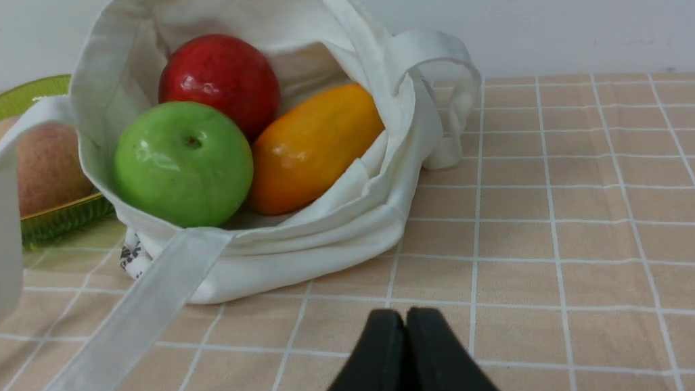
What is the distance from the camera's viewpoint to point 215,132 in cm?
36.2

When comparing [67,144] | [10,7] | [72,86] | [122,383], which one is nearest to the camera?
[122,383]

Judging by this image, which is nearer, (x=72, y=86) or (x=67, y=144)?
(x=72, y=86)

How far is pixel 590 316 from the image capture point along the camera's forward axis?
1.054ft

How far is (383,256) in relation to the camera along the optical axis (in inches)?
15.24

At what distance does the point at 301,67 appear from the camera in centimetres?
45.6

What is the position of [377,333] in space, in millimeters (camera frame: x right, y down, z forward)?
(5, 23, 103)

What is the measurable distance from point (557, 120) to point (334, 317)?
0.881ft

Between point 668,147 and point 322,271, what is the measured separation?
0.916 ft

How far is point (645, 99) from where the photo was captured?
50.9 centimetres

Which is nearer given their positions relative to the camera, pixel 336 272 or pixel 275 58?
pixel 336 272

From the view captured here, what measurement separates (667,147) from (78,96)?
40.2 cm

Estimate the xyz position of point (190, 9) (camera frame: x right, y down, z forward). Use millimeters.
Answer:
(-108, -128, 432)

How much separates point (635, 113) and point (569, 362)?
0.894ft

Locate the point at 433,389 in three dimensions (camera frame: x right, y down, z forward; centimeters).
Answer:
(1.2, 2.7, 8.5)

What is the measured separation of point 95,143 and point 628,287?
31.7 centimetres

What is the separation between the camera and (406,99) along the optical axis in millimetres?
371

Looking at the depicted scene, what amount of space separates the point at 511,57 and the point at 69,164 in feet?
1.264

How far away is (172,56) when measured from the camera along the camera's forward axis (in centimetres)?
42.7

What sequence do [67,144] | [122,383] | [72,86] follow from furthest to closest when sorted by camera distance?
[67,144], [72,86], [122,383]

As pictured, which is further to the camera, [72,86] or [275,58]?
[275,58]

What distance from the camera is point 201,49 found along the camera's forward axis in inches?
16.40

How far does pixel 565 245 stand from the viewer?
1.218 ft
